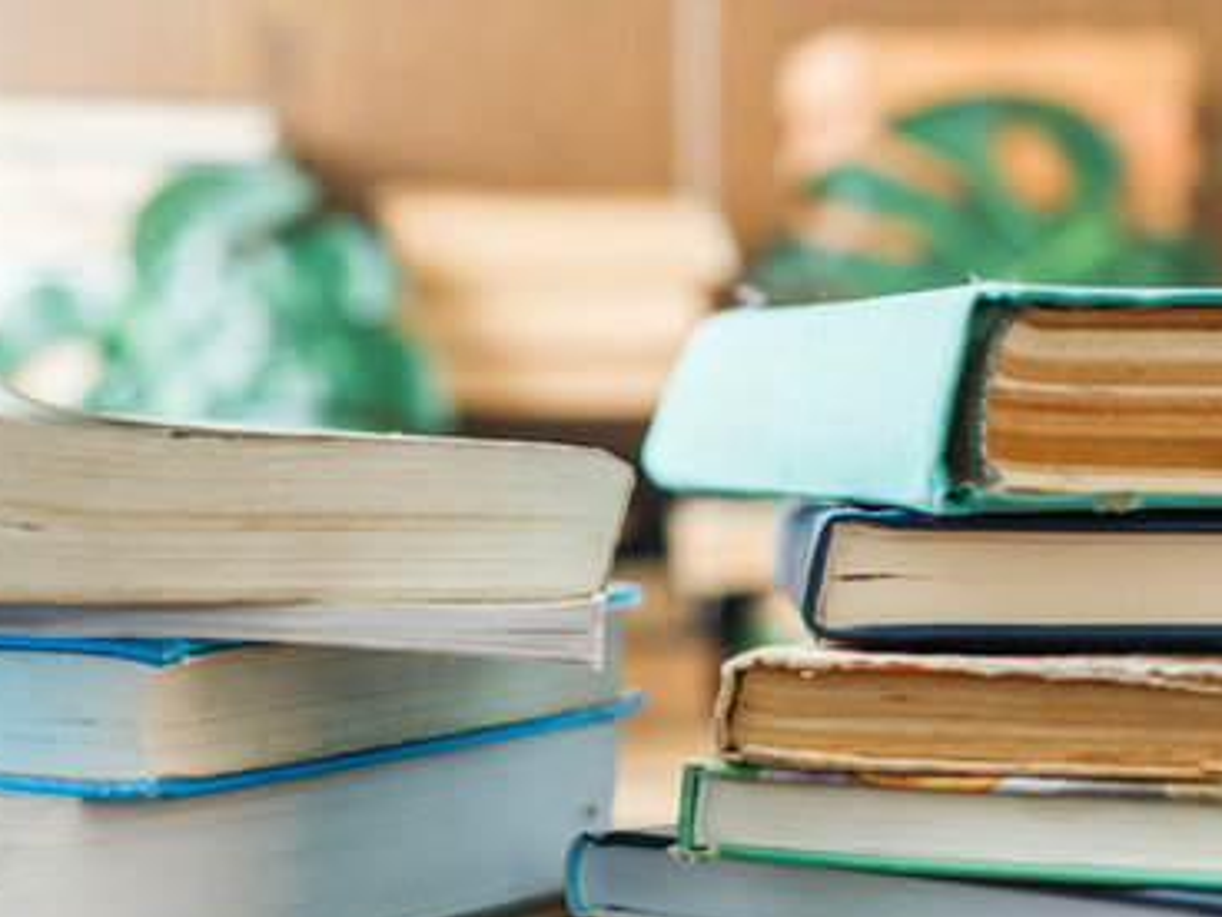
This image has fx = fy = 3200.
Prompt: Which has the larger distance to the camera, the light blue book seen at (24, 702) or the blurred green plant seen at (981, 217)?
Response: The blurred green plant sits farther back.

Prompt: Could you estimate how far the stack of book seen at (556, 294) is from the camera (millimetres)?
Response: Close to 1543 millimetres.

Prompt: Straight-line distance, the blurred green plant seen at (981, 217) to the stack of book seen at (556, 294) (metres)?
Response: I get 0.206 metres.

